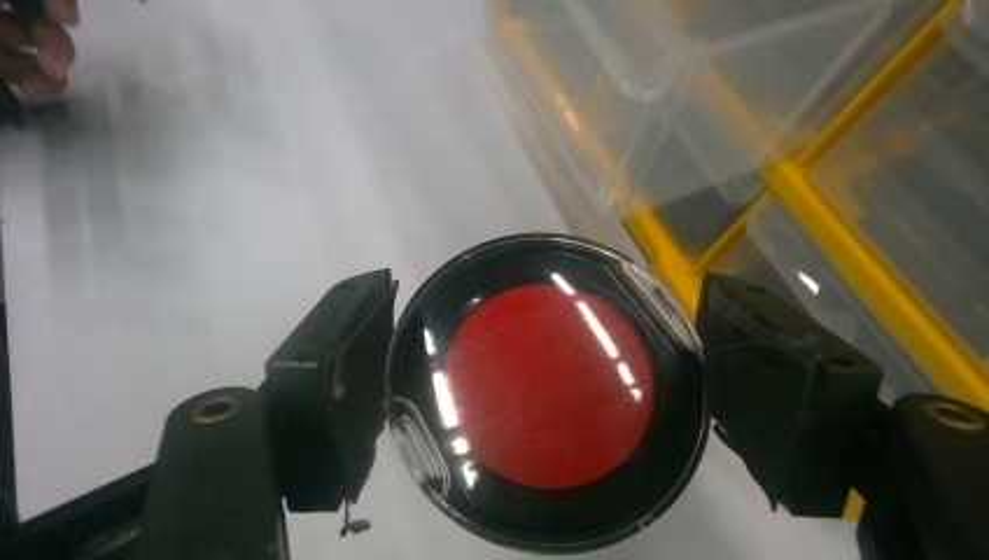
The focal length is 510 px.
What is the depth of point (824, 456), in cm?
6.8
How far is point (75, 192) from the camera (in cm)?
30.2
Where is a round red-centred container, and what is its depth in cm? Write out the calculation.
Pixel: (546, 411)
Endpoints: (388, 394), (703, 394)
Size in pixels = 703 − 388 = 315 px
Actual size ≈ 4.9 cm
Distance = focal length × actual size ÷ size in pixels = 510 × 4.9 ÷ 315 = 7.9 cm
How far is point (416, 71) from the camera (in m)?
0.379
